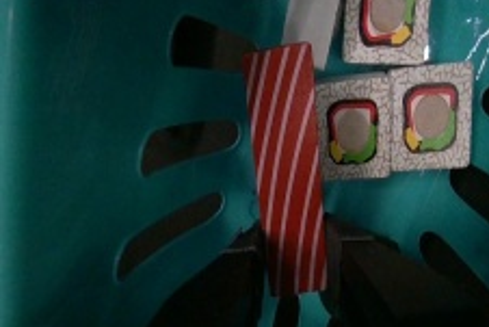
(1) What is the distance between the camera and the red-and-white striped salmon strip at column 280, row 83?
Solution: around 12.0 cm
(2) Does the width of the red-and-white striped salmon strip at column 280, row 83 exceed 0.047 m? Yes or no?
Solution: no
